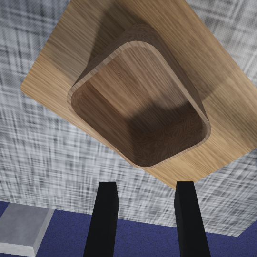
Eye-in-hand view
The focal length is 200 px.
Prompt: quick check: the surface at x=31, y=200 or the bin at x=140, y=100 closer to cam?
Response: the bin at x=140, y=100

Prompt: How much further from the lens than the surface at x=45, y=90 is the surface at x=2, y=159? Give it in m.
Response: 0.092 meters

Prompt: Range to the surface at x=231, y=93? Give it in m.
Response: 0.243 meters

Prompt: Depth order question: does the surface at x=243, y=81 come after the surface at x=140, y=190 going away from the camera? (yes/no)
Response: no

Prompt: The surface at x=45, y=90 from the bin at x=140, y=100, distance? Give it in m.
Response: 0.123 meters

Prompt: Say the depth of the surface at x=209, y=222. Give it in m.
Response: 0.433 meters

